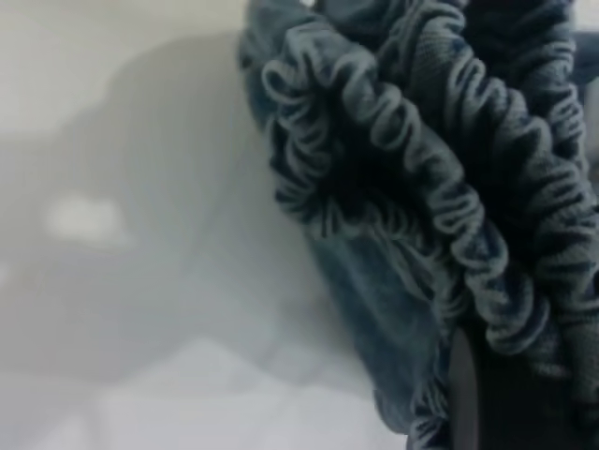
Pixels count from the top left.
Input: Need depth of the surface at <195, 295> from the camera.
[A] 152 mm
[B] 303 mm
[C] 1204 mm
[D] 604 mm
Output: B
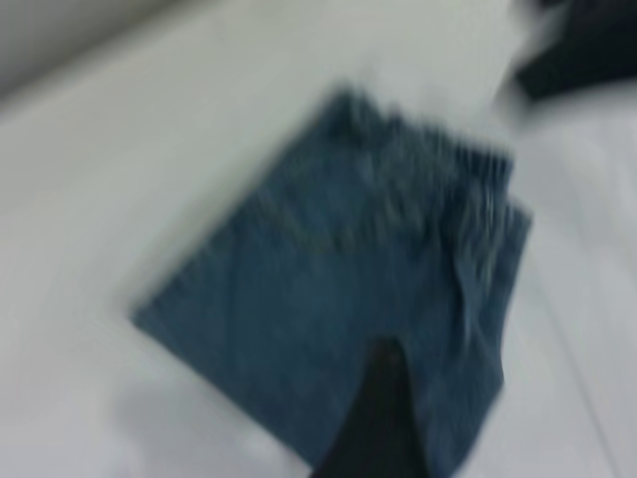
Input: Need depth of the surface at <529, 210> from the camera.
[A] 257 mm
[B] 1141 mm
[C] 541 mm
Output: C
